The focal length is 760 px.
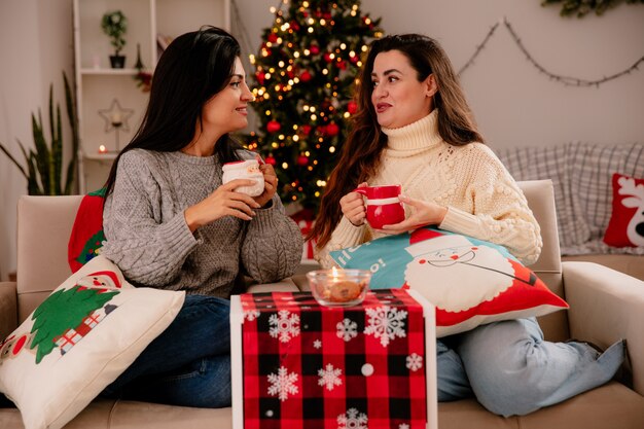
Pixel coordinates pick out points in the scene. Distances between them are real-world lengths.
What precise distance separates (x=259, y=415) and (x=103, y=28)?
3.82 metres

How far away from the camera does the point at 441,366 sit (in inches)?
67.9

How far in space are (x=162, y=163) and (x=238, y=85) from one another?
1.05 ft

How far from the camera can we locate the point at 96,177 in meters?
4.85

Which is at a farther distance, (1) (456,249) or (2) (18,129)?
(2) (18,129)

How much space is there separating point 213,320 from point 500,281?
2.13 ft

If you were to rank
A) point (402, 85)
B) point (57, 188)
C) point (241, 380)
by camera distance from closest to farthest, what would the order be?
point (241, 380) → point (402, 85) → point (57, 188)

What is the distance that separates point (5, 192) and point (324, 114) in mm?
1846

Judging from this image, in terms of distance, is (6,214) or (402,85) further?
(6,214)

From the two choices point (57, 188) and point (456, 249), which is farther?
point (57, 188)

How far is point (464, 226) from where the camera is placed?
1960mm

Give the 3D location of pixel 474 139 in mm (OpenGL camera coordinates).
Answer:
(449, 221, -2230)

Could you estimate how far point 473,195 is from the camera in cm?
212

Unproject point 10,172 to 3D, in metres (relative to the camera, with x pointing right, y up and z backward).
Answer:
(-1.76, 0.24, -4.29)

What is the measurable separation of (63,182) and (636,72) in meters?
3.60

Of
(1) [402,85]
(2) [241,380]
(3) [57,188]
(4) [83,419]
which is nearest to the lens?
(2) [241,380]

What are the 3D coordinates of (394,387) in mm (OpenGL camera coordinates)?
(133, -318, -1396)

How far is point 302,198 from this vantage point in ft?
14.0

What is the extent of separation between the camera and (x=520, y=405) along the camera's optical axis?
1638mm

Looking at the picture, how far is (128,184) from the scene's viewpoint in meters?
2.04

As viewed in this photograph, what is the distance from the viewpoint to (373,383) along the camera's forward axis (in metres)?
1.40

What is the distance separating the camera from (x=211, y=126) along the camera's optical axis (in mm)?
2189

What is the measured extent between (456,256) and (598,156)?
279 centimetres
